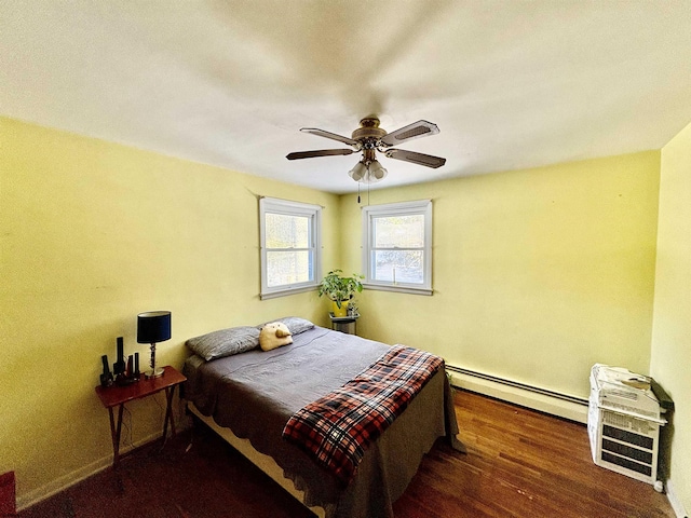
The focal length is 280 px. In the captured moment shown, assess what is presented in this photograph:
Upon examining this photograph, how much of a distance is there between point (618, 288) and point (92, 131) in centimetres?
429

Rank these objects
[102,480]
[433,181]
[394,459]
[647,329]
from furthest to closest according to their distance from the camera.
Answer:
1. [433,181]
2. [647,329]
3. [102,480]
4. [394,459]

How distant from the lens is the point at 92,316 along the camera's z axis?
6.65ft

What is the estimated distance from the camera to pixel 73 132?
1.93 meters

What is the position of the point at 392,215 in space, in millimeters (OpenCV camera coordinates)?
(640, -596, 3801)

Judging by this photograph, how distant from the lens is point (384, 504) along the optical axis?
1.50 metres

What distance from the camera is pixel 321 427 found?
150 cm

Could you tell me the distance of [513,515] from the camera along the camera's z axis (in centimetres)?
169

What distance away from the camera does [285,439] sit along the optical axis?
1576 mm

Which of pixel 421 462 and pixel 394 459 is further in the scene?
pixel 421 462

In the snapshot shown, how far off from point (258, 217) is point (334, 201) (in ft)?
4.46

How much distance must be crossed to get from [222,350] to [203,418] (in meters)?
0.58

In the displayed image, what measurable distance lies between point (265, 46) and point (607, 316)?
3277 millimetres

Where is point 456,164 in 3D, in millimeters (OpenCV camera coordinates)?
(1080, -922, 2721)

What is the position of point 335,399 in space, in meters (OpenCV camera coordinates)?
(-0.06, 0.88, 1.75)

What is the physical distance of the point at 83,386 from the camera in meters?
2.00

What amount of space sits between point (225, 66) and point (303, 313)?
9.86 ft

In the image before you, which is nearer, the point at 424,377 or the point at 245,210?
the point at 424,377

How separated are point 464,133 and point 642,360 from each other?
96.5 inches

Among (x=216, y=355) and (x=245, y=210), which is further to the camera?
(x=245, y=210)

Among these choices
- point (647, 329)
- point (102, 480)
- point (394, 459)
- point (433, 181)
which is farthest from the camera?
point (433, 181)

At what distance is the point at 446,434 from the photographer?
7.55ft

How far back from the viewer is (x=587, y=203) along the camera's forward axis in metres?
2.53
